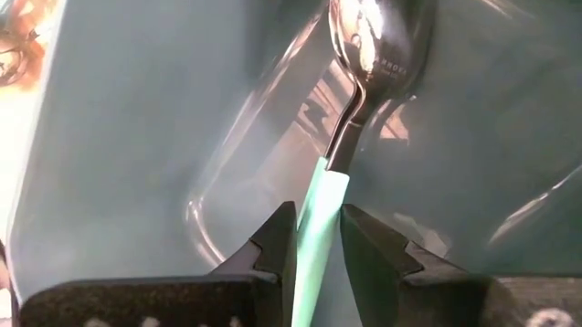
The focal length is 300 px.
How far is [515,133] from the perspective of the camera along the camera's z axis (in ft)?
0.319

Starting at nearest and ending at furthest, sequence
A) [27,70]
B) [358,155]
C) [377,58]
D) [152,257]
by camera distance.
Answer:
[377,58], [358,155], [152,257], [27,70]

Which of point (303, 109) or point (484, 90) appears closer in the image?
point (484, 90)

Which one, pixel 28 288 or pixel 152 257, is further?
pixel 152 257

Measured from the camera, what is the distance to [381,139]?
4.43 inches

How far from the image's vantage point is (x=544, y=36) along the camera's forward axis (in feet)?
0.292

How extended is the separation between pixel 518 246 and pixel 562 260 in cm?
1.3

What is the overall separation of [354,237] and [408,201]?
0.041 metres

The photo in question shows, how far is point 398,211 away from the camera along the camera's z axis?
0.387ft

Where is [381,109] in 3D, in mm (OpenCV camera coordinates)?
(34, -20, 111)

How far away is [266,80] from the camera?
0.133m

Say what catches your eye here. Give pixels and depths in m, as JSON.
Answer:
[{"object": "spoon", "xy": [365, 82], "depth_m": 0.098}]

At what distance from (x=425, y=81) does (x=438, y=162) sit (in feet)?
0.097

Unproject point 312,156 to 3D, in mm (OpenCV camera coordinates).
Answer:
(9, -3, 131)

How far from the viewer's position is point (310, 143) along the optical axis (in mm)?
131

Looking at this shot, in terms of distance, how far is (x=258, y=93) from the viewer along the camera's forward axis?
13.6 cm

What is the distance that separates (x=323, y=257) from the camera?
0.102 meters

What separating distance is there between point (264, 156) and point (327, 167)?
0.156 feet
